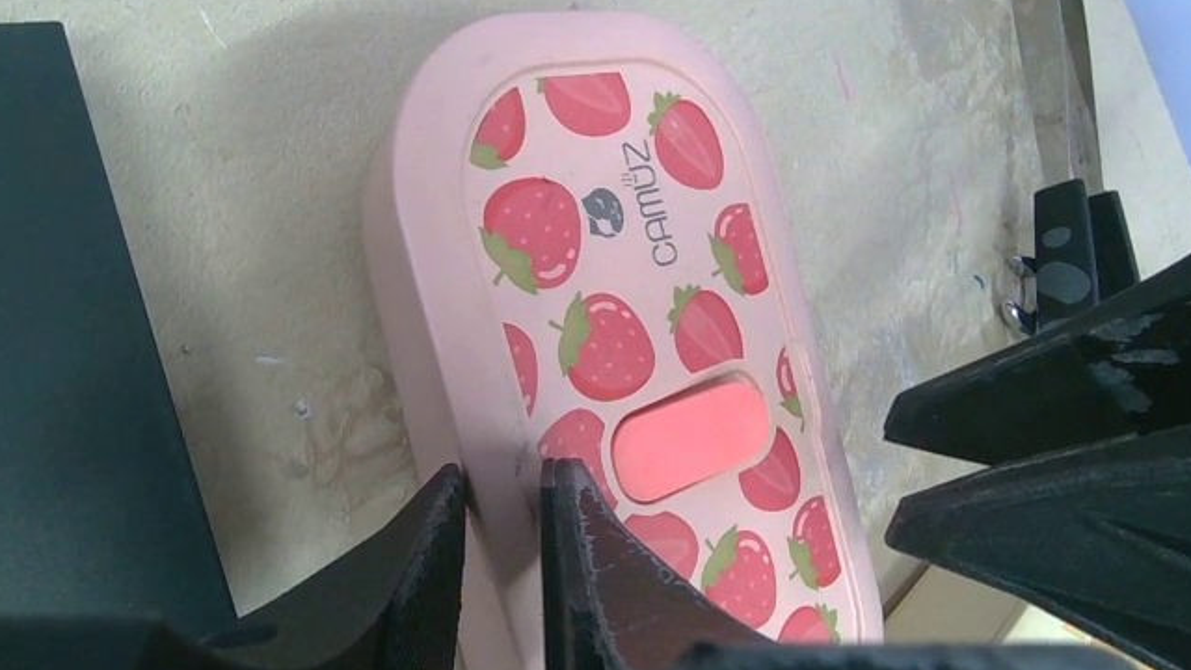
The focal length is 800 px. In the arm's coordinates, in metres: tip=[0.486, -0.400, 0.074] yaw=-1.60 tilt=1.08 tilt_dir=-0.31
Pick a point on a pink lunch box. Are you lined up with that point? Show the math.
Pink lunch box: at (581, 239)
Going straight down, the gripper lands at: (514, 471)
Gap right in the picture ≈ 0.014 m
Gap up in the picture ≈ 0.045 m
Picture right, in the arm's axes = (cos(yaw), sin(yaw)) = (cos(-1.60), sin(-1.60)) = (-0.029, -1.000)
Picture up, in the arm's axes = (-sin(yaw), cos(yaw)) = (1.000, -0.029)
Move = gap right × picture right + gap up × picture up = 0.014 × (-0.029, -1.000) + 0.045 × (1.000, -0.029) = (0.045, -0.015) m
Goal = tip + move = (0.486, -0.400) + (0.045, -0.015) = (0.531, -0.415) m
Length of the move = √(0.045² + (-0.015)²) = 0.047 m
Lined up (within 0.02 m)? 0.047 ≥ 0.02, so no
